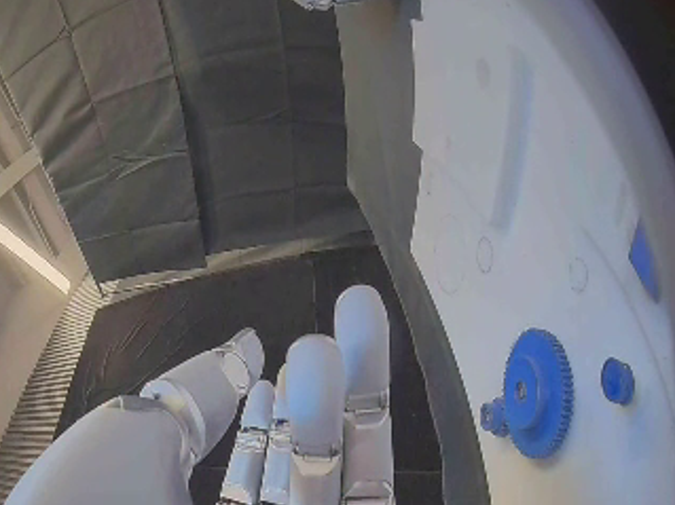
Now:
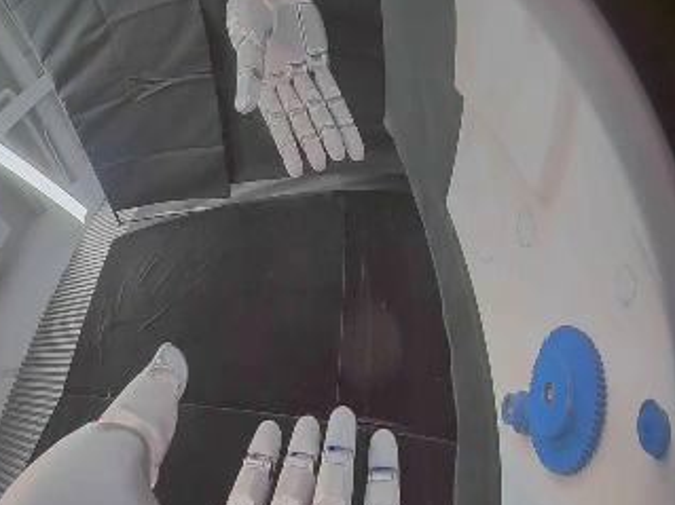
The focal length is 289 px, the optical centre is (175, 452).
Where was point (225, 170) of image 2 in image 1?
[201, 242]
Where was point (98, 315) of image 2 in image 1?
[82, 384]
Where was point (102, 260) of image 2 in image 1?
[85, 331]
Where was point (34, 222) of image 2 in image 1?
[19, 294]
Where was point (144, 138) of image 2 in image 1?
[126, 212]
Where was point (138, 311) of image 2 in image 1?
[122, 379]
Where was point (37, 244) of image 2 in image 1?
[20, 314]
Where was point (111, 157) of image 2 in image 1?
[94, 230]
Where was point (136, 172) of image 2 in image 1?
[118, 245]
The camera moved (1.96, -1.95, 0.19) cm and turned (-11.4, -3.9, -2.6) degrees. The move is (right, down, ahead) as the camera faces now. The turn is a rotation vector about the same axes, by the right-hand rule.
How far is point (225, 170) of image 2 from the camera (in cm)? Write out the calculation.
Same point in image 1: (201, 242)
Lens distortion: too large to triangulate
Depth by eye ≈ 95.0 cm
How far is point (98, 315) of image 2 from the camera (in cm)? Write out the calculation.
Same point in image 1: (82, 384)
Lens distortion: too large to triangulate
Depth by eye ≈ 116.4 cm
